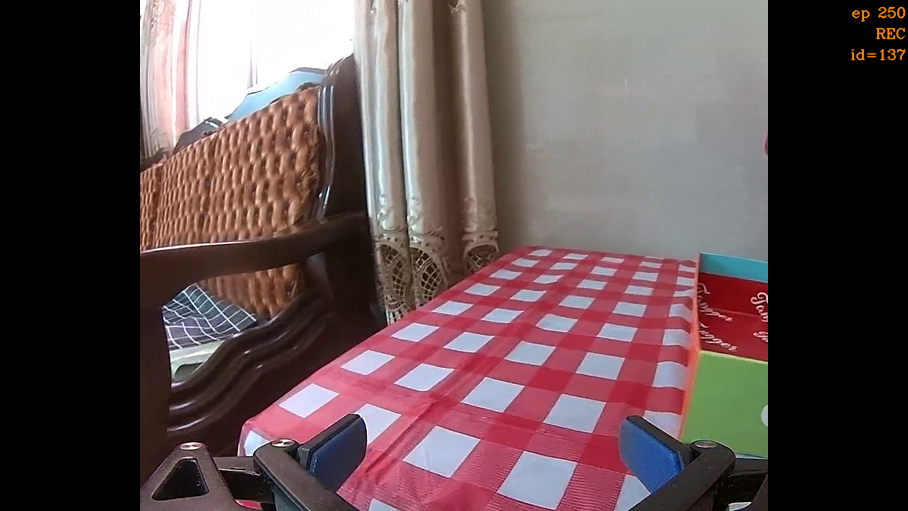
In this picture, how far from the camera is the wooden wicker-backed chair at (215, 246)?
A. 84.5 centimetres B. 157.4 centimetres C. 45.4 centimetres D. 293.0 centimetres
C.

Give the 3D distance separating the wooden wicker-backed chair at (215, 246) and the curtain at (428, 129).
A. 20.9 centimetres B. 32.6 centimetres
B.

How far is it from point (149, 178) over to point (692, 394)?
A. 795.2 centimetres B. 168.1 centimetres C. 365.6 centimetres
B.

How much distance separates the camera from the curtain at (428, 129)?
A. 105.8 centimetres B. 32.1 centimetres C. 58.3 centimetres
C.

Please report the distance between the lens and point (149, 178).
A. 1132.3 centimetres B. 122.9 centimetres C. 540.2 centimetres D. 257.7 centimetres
B.

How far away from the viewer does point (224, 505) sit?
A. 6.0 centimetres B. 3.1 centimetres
A.

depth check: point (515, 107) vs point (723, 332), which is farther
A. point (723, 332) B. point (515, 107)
B.

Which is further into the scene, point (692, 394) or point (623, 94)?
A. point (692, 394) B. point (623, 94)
B.

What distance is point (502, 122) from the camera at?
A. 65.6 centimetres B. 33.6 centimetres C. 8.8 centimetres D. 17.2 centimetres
A.

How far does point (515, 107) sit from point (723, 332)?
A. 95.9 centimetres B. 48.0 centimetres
B.

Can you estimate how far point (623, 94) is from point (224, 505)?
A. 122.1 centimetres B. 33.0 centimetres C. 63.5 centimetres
C.

